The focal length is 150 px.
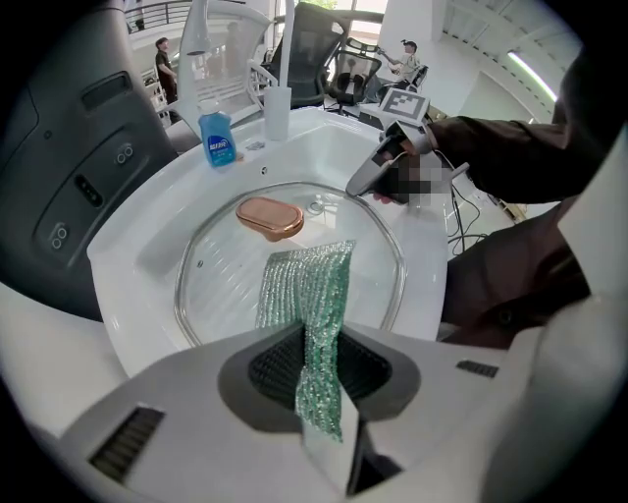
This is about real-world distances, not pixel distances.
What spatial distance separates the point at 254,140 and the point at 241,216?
0.26 metres

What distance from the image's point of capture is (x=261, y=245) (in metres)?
0.21

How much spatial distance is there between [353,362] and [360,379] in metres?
0.01

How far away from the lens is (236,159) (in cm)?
23.8

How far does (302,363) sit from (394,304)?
4.61 inches

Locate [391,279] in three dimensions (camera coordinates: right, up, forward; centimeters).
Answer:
(9.5, -3.3, 17.0)

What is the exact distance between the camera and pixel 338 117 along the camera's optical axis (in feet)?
1.23

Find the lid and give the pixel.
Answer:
(236,286)

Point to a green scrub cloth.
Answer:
(312, 296)

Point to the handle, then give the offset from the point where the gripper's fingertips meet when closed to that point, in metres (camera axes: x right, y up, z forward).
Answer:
(270,217), offset (-0.048, 0.085, 0.019)

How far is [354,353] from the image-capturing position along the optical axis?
0.07 meters

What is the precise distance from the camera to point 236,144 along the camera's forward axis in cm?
25.6

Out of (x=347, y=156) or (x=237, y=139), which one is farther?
(x=347, y=156)

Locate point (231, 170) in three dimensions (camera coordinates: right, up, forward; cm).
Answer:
(-14.8, 14.7, 22.4)

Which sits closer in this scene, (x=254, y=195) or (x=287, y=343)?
(x=287, y=343)

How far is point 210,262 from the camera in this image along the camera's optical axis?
192 mm

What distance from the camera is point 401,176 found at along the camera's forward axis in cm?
20.4

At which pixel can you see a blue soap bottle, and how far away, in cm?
(217,139), 18.1 cm

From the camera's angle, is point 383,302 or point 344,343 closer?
point 344,343

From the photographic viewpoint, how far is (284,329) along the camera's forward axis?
9.0 centimetres

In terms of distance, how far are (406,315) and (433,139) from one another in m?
0.23
